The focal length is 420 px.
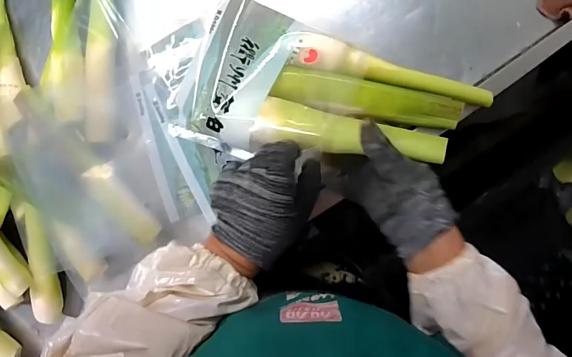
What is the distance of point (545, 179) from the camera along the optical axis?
62.4 cm

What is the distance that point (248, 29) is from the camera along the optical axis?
0.392m

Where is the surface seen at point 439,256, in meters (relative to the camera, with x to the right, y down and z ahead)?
(0.127, 0.068, 0.331)

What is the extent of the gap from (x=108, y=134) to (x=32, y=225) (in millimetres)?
151

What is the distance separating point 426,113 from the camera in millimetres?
390

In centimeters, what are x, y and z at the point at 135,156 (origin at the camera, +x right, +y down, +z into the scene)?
(-17.3, -2.2, 45.9)

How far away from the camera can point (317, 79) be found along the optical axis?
39.1 cm

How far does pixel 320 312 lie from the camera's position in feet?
0.933

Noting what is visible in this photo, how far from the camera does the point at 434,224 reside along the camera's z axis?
12.84 inches

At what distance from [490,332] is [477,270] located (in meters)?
0.056

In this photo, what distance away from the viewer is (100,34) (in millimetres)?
436

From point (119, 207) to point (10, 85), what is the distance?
0.222 m

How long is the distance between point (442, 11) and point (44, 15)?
512 mm

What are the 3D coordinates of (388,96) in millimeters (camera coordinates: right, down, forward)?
(98, -78, 388)

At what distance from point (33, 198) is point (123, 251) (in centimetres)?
12.6

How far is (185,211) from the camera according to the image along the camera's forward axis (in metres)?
0.466

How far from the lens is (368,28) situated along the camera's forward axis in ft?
1.428
